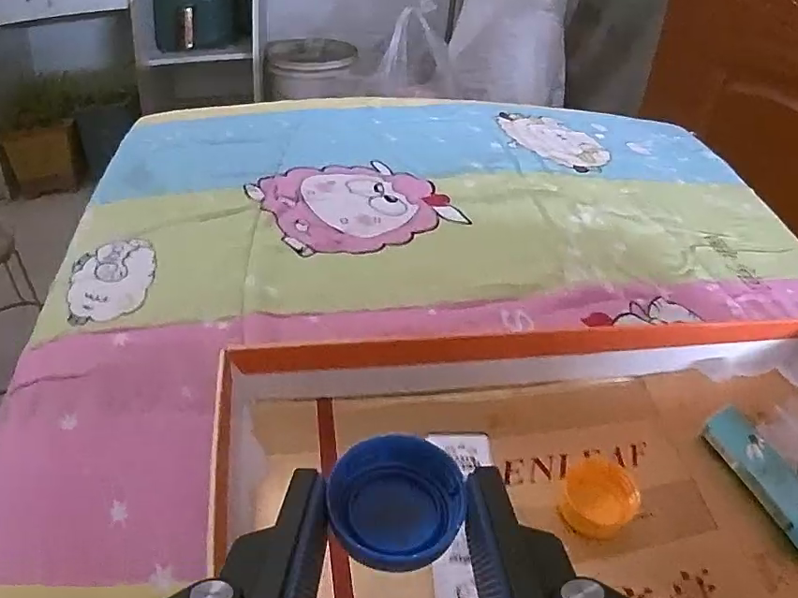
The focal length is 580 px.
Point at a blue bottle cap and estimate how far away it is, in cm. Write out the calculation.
Position in the image: (396, 502)
Opposite edges: (396, 433), (396, 573)
Span in pixels = 573 - 433 = 140 px
Real span ~ 3.1 cm
Depth = focal length * real span / span in pixels = 580 * 3.1 / 140 = 12.8 cm
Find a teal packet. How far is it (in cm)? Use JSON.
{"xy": [771, 478], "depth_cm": 20.4}
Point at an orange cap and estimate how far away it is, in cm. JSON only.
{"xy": [599, 494], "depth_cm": 19.7}
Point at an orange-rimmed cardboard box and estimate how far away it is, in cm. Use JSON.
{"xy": [518, 338], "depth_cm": 22.8}
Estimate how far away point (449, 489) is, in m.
0.124
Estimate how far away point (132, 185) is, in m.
0.354
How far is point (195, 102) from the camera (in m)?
1.497
